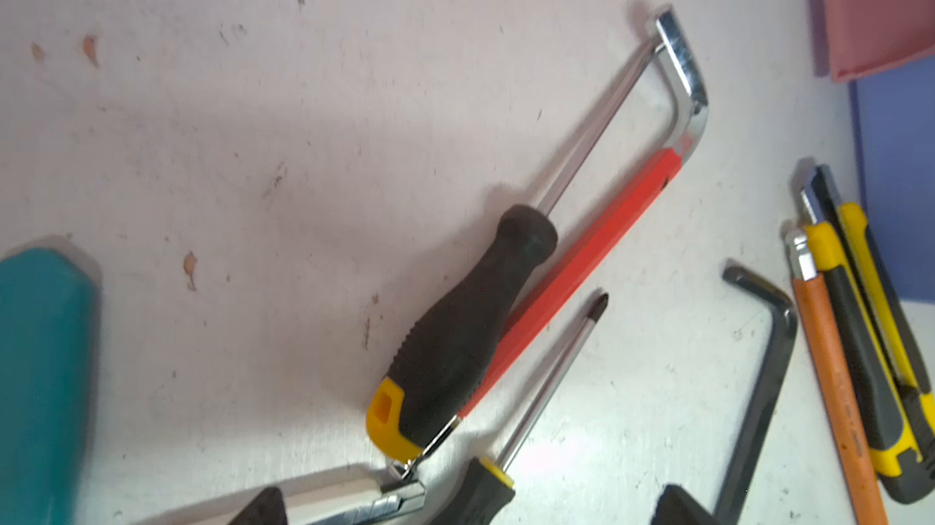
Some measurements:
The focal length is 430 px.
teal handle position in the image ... 8,446
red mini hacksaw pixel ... 592,254
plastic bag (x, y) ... Not in frame.
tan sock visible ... False.
